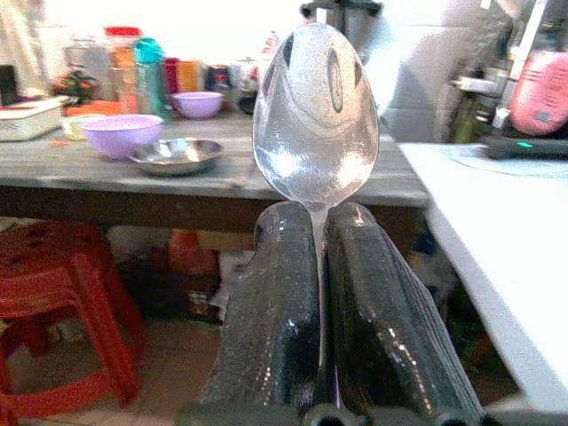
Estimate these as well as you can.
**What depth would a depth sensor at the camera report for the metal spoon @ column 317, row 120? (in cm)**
11.4 centimeters

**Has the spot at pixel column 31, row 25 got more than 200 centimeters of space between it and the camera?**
no

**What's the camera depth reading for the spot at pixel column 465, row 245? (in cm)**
37.6 centimeters

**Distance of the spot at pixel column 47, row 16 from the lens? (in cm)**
109.9 centimeters

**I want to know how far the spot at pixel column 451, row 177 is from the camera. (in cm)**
56.0 centimeters

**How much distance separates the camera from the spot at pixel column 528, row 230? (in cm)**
39.4 centimeters

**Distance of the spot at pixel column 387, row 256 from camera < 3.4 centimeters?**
no

